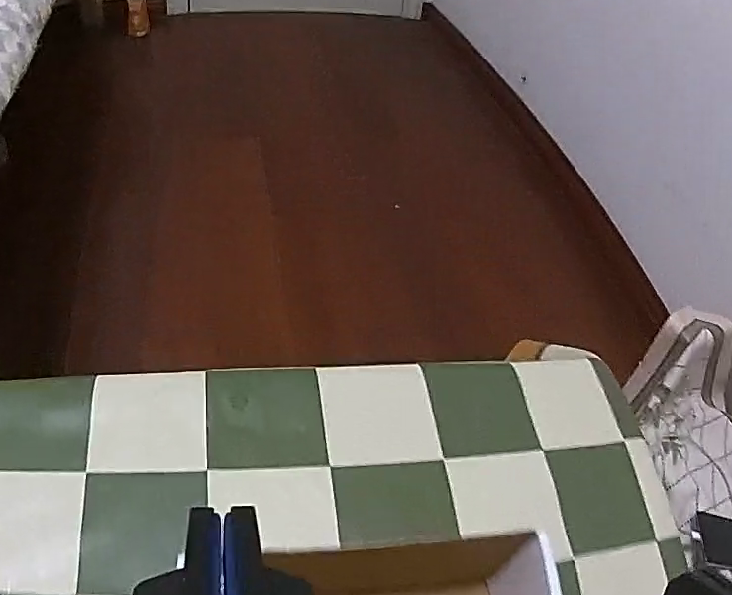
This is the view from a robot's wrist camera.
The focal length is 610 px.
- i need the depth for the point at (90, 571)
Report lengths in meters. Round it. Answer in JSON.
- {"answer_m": 0.3}
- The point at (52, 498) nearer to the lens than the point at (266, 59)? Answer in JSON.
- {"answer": true}
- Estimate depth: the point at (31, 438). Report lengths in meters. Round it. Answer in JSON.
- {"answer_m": 0.3}
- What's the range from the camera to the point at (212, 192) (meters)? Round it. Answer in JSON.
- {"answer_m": 1.2}
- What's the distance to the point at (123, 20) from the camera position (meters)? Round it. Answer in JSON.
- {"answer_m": 1.9}
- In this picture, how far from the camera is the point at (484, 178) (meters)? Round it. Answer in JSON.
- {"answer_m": 1.5}
